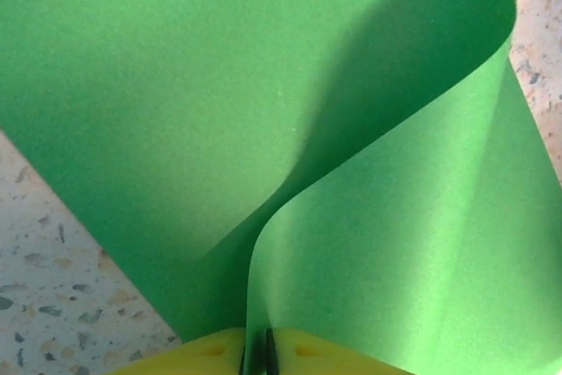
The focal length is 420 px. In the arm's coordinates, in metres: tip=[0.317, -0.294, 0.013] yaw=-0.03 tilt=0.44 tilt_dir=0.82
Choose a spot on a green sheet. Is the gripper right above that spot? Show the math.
Green sheet: at (303, 101)
Spot straight below the gripper: (260, 348)
Error right in the image ~ 0.009 m
Error up in the image ~ 0.053 m
Image right, in the arm's axes = (cos(yaw), sin(yaw)) = (cos(-0.03), sin(-0.03)) = (1.000, -0.030)
Image up, in the arm's axes = (-sin(yaw), cos(yaw)) = (0.030, 1.000)
Move = error right * image right + error up * image up = 0.009 * (1.000, -0.030) + 0.053 * (0.030, 1.000) = (0.011, 0.053) m
New position = tip + move = (0.317, -0.294) + (0.011, 0.053) = (0.328, -0.241) m
Distance to move = sqrt(0.011**2 + 0.053**2) = 0.054 m
Lined up (within 0.02 m)? 0.054 >= 0.02, so no
